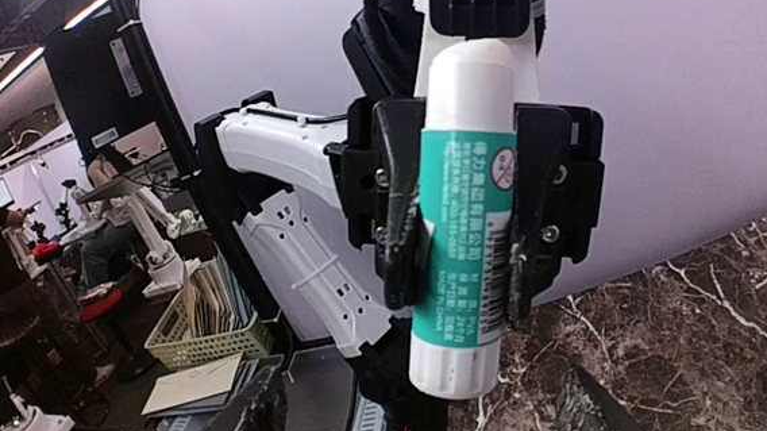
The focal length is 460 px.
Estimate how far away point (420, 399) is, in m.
0.500
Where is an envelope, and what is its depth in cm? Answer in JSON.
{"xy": [199, 383], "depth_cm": 69.9}
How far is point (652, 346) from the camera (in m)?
0.487
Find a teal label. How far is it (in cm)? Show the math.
Pixel: (466, 166)
Opposite edges: (429, 238), (507, 241)
Apparent size = sqrt((507 - 429)^2 + (241 - 238)^2) = 78 px
Real size: about 1.8 cm
Distance from the camera = focal length * real size / apparent size = 460 * 1.8 / 78 = 10.6 cm
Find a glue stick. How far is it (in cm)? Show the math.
Pixel: (469, 137)
Opposite edges: (422, 216), (509, 221)
Apparent size = sqrt((509 - 422)^2 + (221 - 216)^2) = 87 px
Real size: about 2.0 cm
Distance from the camera = focal length * real size / apparent size = 460 * 2.0 / 87 = 10.6 cm
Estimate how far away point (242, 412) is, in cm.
7.1
